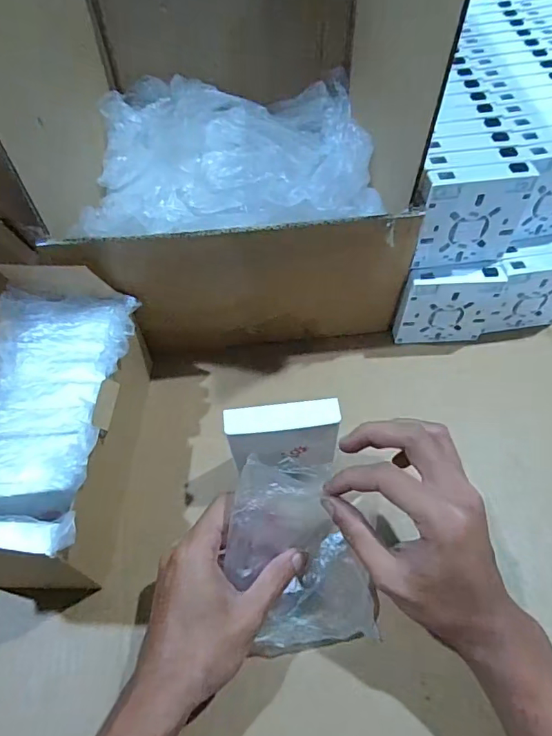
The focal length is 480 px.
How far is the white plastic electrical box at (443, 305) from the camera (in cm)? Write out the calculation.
Edge pixels: (398, 308), (502, 302)
True size ~ 10.2 cm
Apparent size = sqrt((502 - 398)**2 + (308 - 302)**2) = 104 px
Depth = focal length * true size / apparent size = 480 * 10.2 / 104 = 47.1 cm
